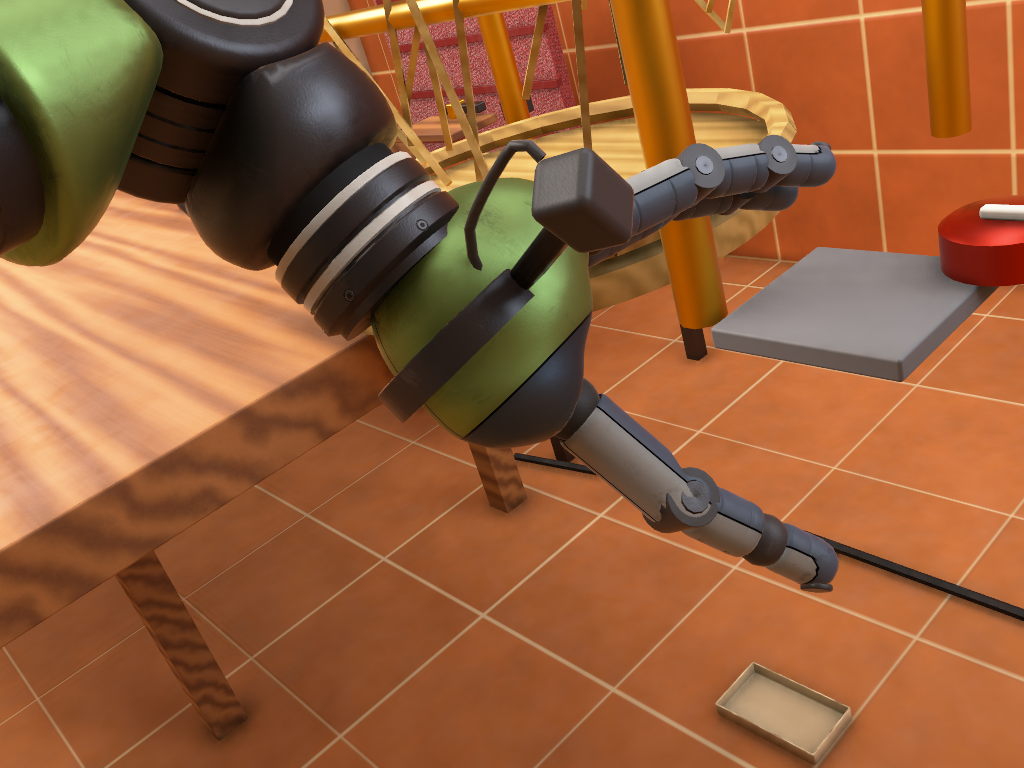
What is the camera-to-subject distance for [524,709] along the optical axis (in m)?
1.38

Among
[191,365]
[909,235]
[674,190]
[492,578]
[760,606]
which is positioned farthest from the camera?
[909,235]

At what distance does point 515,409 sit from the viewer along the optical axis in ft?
0.94

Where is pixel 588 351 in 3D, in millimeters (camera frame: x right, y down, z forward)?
(190, -81, 2338)

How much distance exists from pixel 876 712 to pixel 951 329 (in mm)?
942

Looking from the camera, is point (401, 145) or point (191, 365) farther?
point (401, 145)

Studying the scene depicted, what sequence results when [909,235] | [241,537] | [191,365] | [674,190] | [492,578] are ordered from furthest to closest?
1. [909,235]
2. [241,537]
3. [492,578]
4. [191,365]
5. [674,190]

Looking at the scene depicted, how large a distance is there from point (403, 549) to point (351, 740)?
0.45 meters

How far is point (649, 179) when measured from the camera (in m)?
0.32

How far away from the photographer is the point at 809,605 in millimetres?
1400

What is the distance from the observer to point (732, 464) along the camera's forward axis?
1761 mm

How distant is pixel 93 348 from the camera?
76.2cm

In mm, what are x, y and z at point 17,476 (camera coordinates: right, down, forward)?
(-303, 57, 576)

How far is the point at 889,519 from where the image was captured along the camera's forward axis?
4.967ft

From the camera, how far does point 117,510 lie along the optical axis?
1.752 feet

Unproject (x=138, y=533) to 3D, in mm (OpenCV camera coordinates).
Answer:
(-216, 87, 544)

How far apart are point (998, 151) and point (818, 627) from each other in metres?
1.16

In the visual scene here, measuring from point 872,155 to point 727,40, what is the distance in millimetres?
449

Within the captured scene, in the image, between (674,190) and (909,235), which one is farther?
(909,235)

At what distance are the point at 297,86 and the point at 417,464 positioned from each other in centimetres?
184.0

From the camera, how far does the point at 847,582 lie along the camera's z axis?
4.656ft

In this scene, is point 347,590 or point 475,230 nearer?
point 475,230

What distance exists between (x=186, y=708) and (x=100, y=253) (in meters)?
0.87
